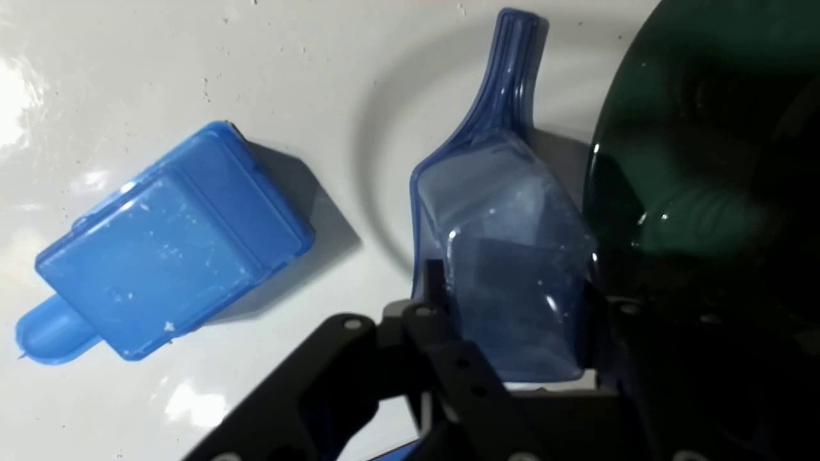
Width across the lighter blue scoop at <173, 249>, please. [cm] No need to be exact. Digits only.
5
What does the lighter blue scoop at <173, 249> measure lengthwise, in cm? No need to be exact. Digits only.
13
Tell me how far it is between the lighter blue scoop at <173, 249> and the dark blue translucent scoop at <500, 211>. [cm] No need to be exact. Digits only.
10
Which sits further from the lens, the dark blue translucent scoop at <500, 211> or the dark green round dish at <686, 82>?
dark green round dish
